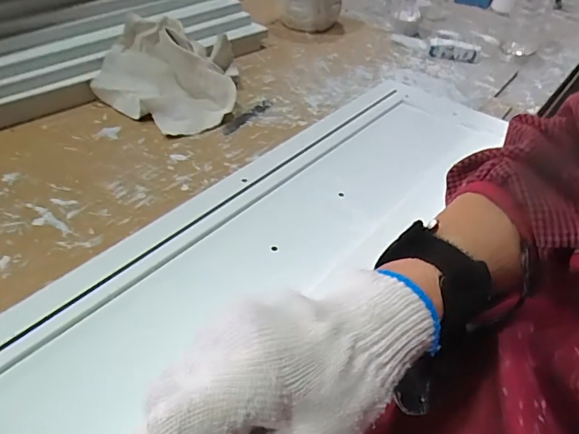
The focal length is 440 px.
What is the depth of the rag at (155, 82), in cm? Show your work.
Edges: (112, 46), (234, 107)
Real span ≈ 15.3 cm
Span in the image = sqrt((234 - 112)^2 + (107 - 46)^2) = 136 px
Distance from the camera = focal length * real span / span in the image = 440 * 15.3 / 136 = 49.5 cm
